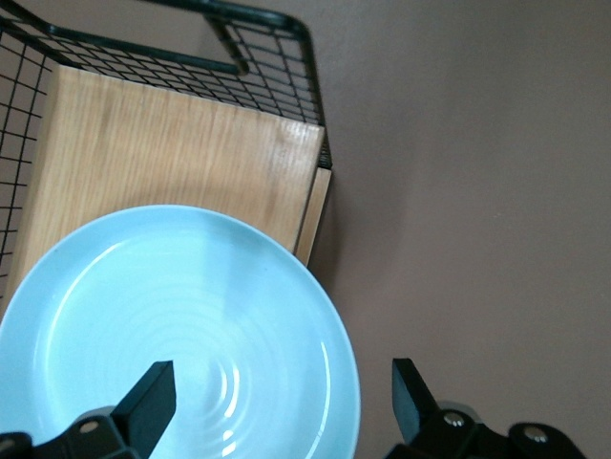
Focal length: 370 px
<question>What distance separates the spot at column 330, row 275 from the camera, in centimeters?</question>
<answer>35.1 cm</answer>
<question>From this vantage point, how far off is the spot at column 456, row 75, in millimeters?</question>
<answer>335 mm</answer>
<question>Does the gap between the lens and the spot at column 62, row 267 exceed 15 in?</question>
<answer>no</answer>
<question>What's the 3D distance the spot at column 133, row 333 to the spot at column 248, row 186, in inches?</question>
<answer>3.8 in</answer>
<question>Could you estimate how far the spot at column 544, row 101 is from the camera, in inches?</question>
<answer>12.9 in</answer>
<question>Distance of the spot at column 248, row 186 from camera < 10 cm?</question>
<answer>no</answer>
